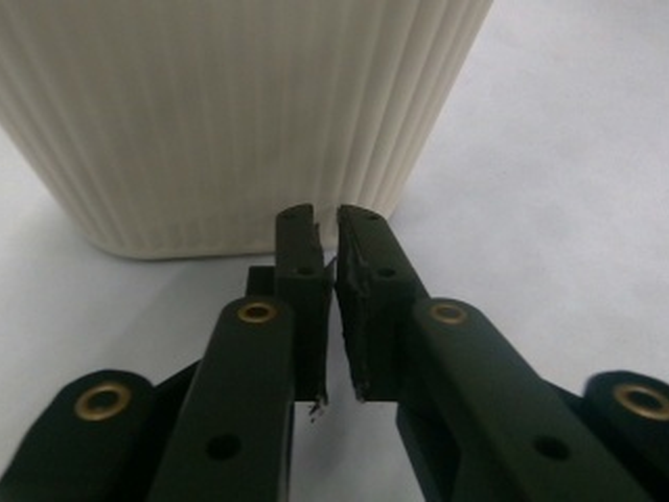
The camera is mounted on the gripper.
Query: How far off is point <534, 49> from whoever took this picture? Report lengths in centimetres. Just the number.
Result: 18.4
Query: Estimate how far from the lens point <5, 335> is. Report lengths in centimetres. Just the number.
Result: 10.7
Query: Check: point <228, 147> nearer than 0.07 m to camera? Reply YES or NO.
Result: NO
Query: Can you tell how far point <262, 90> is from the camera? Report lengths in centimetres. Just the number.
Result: 8.3
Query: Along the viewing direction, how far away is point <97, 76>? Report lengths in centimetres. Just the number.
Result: 7.3
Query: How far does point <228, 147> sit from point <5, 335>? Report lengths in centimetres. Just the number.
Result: 7.6
